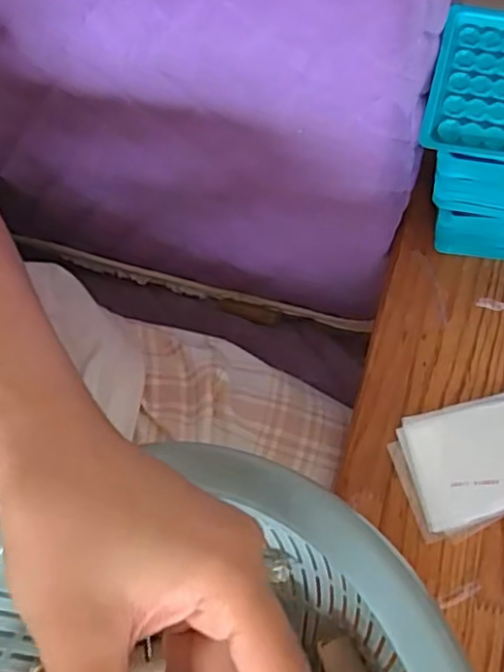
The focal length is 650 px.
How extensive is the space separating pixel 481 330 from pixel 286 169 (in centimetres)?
15.2

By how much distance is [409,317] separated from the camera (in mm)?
390

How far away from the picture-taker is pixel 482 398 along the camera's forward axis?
0.36 metres

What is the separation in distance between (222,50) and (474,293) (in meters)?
0.20

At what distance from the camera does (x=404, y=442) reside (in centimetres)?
36.5

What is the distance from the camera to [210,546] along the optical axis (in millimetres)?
190

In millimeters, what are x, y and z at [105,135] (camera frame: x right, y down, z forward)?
(-84, -119, 395)

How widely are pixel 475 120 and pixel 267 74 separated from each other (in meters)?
0.11

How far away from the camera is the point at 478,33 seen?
1.077 ft

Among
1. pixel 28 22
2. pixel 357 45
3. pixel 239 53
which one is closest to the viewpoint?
pixel 357 45

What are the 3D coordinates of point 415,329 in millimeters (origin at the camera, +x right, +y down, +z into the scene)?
(101, -4, 387)

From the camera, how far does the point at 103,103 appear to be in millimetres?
375

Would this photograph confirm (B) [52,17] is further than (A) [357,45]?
Yes

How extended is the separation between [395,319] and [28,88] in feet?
0.82

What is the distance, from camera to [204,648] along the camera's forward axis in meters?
0.20

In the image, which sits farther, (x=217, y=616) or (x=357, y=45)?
(x=357, y=45)

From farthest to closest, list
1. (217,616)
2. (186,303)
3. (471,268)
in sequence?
(186,303) > (471,268) > (217,616)

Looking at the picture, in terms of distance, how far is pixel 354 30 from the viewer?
10.86 inches

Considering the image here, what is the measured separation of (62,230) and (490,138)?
0.34 metres

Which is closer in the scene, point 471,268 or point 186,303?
point 471,268

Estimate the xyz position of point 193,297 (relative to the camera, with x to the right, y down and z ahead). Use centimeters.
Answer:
(-4.5, -3.3, 54.1)

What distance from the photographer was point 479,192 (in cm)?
33.1

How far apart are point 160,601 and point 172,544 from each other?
15mm
